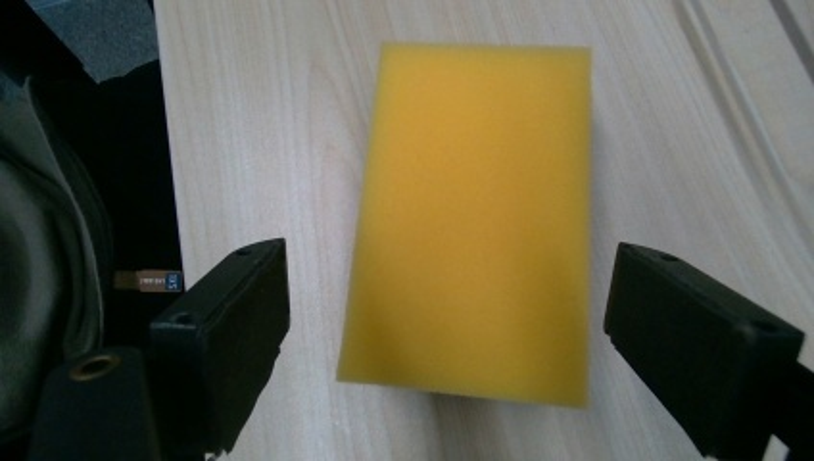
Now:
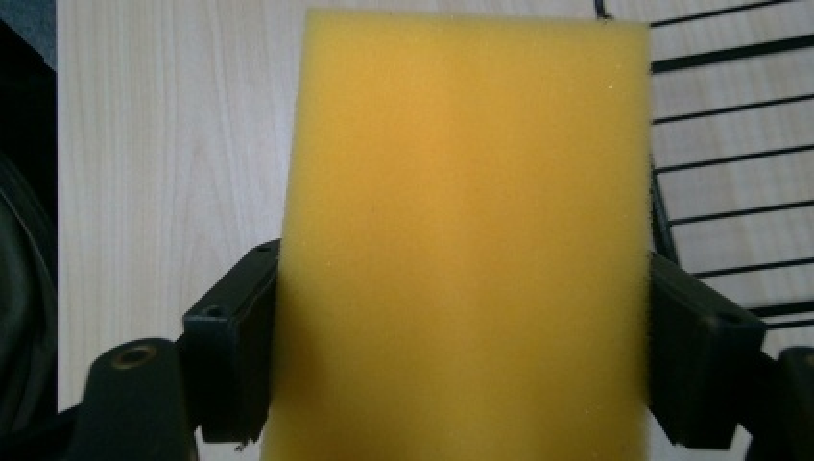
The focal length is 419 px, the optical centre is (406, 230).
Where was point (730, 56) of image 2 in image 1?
out of view
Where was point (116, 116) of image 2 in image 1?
[221, 44]
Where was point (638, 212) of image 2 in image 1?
moved
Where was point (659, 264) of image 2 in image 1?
on the gripper
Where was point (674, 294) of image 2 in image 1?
on the gripper
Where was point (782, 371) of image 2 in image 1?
on the gripper
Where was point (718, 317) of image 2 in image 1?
on the gripper
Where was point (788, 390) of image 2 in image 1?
on the gripper
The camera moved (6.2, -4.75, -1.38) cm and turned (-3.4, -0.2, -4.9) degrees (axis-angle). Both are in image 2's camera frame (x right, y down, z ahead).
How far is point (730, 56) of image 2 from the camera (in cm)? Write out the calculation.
Same point in image 1: out of view, so can't triangulate
Depth ≈ 17.5 cm
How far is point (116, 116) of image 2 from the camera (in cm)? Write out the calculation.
Same point in image 1: (221, 44)
Lens distortion: small
Without the rotation = (221, 44) rotated by (3.4, 0.2, 4.9) degrees = (235, -2)
Shift in x = 235 - 116 = 119 px
Pixels from centre = 235 - 406 = -171 px
Depth = (focal length * move right - pixels from centre * move ahead) / shift = (419 * 6.2 - (-171) * (-1.38)) / 119 = (2597.8 - 235.98) / 119 = 2361.82 / 119 = 19.8 cm
